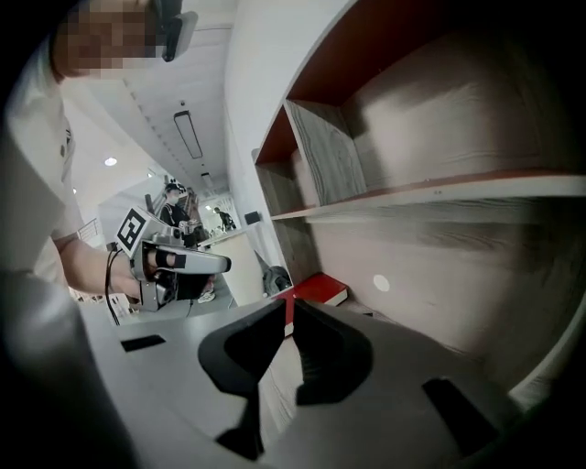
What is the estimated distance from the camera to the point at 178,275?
0.547ft

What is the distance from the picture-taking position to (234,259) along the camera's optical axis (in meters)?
0.987

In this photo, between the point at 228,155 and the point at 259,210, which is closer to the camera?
the point at 259,210

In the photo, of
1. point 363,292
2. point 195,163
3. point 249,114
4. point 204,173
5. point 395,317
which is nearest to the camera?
point 395,317

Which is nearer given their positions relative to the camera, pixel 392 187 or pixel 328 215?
pixel 392 187

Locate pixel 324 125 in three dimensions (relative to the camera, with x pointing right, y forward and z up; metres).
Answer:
(0.056, 0.216, 0.193)

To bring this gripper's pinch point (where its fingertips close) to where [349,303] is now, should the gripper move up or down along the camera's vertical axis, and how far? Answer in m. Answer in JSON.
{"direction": "down", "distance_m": 0.192}

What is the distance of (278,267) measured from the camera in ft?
3.960

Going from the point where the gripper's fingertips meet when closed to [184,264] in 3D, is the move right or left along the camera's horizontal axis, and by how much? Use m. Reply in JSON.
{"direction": "left", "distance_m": 0.136}

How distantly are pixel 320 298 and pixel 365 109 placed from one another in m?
0.505

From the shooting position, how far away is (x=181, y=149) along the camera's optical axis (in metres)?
2.144

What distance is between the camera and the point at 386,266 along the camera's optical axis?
273 millimetres

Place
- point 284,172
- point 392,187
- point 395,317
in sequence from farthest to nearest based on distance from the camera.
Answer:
point 284,172 > point 395,317 > point 392,187

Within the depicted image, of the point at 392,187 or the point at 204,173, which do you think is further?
the point at 204,173

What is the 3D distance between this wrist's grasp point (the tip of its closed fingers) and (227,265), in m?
0.105

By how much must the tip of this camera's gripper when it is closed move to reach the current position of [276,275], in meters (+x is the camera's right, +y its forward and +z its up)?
(-0.136, 0.937, -0.299)

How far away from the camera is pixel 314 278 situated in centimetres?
55.4

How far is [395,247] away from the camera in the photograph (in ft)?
0.794

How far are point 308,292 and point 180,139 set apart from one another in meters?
3.223

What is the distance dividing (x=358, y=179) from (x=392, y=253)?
17.0 centimetres

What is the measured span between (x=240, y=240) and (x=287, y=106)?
0.968 meters

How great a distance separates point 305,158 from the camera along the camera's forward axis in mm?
205

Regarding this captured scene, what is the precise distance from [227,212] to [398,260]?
622.3 cm

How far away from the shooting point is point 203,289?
0.188 meters

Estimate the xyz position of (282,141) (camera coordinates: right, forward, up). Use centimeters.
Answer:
(-3.4, 35.6, 25.6)

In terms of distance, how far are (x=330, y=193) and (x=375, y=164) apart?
0.369ft

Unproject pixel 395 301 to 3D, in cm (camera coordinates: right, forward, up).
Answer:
(24.6, 26.9, -17.5)
